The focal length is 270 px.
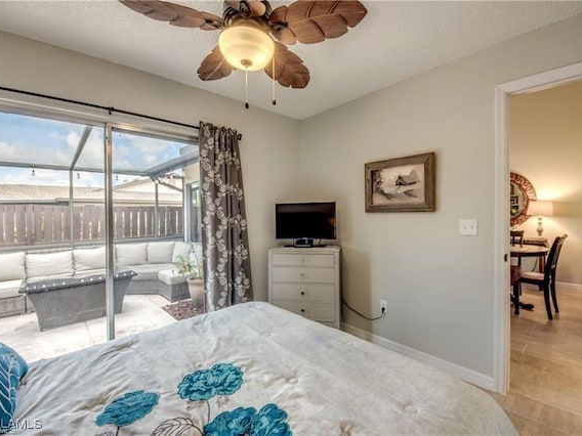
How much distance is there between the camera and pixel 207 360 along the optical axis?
127cm

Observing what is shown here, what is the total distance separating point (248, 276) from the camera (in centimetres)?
285

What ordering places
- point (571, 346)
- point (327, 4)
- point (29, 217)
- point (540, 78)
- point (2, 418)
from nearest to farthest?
point (2, 418) → point (327, 4) → point (540, 78) → point (29, 217) → point (571, 346)

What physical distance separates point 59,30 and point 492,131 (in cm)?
309

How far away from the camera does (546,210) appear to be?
4445 millimetres

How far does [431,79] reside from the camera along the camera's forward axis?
7.55 ft

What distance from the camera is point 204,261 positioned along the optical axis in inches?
104

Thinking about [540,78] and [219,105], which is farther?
[219,105]

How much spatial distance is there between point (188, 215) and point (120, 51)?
1.42 m

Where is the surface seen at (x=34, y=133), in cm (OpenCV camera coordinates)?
(-191, -63, 207)

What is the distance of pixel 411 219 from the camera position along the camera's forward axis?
2.47 meters

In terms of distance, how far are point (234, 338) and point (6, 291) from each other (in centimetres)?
203

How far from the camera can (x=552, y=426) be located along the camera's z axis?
65.6 inches

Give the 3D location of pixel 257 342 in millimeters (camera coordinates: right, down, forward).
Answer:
(-173, 650, 1422)

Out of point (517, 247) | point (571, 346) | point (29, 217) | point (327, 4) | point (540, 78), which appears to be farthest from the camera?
point (517, 247)

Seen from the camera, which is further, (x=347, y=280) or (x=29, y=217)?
(x=347, y=280)

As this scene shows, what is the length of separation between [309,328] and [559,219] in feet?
18.0

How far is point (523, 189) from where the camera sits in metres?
4.86

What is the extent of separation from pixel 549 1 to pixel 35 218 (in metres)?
3.78

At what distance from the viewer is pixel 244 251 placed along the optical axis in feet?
9.36

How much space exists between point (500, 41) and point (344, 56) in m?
1.12

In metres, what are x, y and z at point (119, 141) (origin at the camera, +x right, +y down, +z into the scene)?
(-1.46, -0.65, 2.35)

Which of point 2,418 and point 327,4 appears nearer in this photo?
point 2,418
